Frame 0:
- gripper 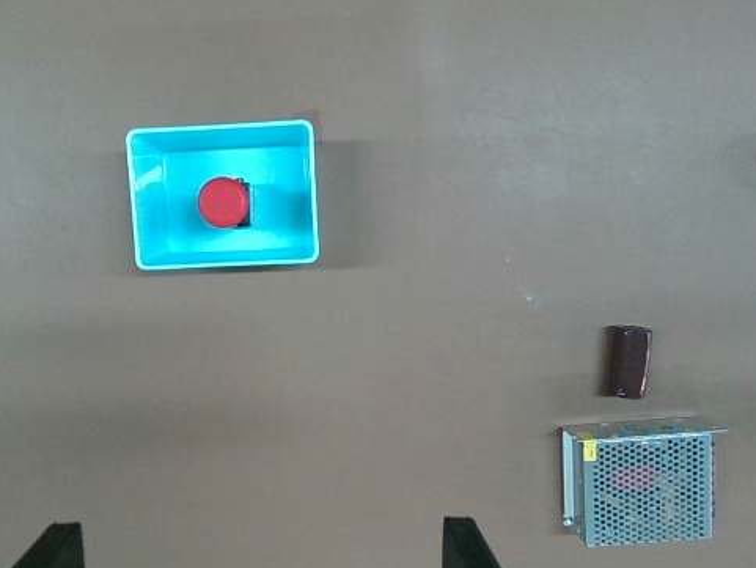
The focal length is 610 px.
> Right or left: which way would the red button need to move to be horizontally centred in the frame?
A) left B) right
B
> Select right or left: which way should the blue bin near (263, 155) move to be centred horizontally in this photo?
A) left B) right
B
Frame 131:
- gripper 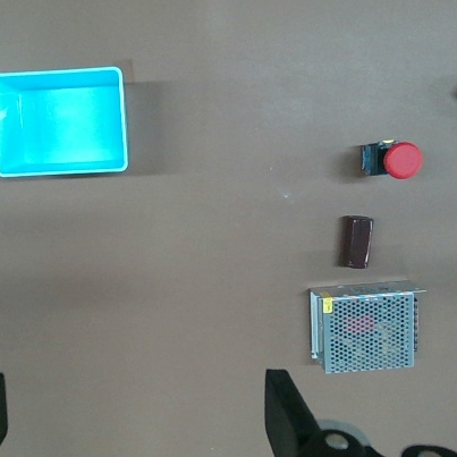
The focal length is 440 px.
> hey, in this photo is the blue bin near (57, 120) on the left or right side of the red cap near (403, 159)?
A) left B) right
A
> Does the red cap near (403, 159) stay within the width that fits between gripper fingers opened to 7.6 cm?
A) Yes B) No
A
